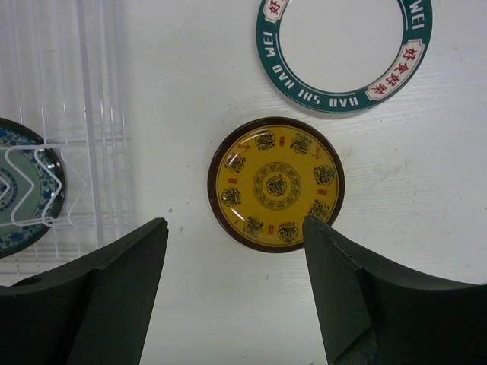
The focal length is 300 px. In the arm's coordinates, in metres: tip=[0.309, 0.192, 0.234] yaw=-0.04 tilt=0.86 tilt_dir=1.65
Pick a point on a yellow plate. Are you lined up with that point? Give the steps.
Yellow plate: pixel (276, 174)
Spot straight below the gripper: (265, 197)
Error right in the picture ≈ 0.013 m
Error up in the picture ≈ 0.026 m
Picture right, in the arm's axes = (cos(yaw), sin(yaw)) = (cos(-0.04), sin(-0.04)) = (0.999, -0.040)
Picture up, in the arm's axes = (-sin(yaw), cos(yaw)) = (0.040, 0.999)
Move = error right · picture right + error up · picture up = 0.013 · (0.999, -0.040) + 0.026 · (0.040, 0.999) = (0.014, 0.025) m
Goal = tip + move = (0.309, 0.192) + (0.014, 0.025) = (0.323, 0.217) m
Distance to move = √(0.014² + 0.025²) = 0.029 m
Lined up (within 0.02 m)? 0.029 ≥ 0.02, so no
